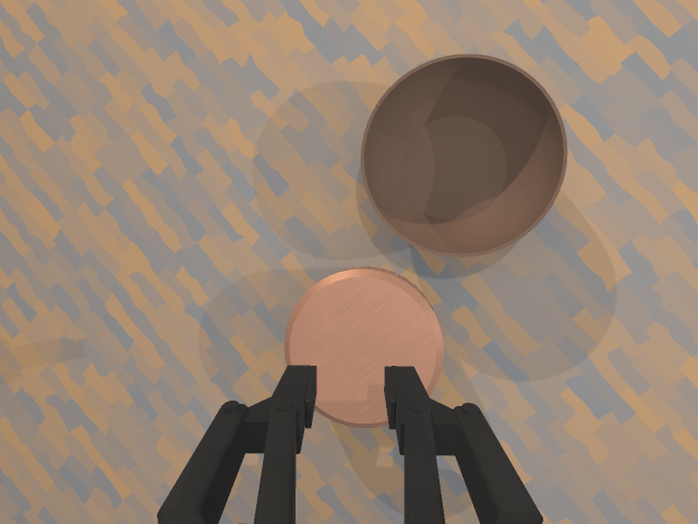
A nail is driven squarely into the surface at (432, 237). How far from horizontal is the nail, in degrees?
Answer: 31 degrees
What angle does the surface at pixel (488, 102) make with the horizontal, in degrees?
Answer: 53 degrees
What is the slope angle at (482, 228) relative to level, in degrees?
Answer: 53 degrees
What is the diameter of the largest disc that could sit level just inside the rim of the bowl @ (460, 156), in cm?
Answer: 9.6 cm
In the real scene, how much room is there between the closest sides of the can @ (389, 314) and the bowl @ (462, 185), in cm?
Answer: 1.9 cm
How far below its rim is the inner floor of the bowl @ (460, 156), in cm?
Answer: 3.4 cm
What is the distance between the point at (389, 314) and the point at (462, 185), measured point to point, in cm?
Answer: 8.7 cm
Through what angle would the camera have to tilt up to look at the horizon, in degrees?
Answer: 82 degrees
